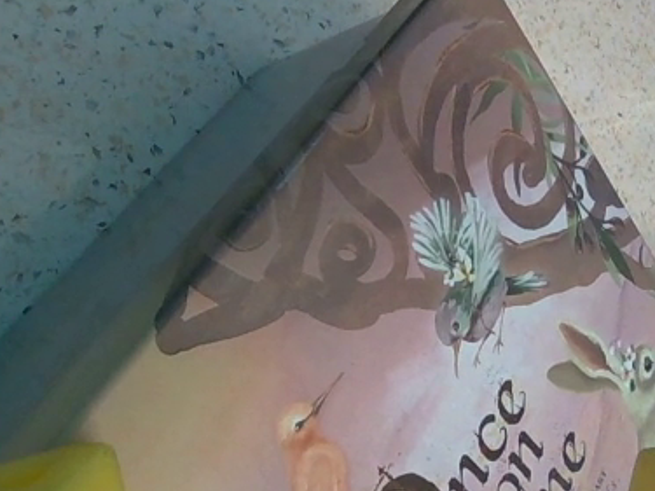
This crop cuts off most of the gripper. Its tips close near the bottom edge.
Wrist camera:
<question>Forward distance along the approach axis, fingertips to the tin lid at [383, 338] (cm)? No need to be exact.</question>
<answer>4cm along the approach axis.</answer>
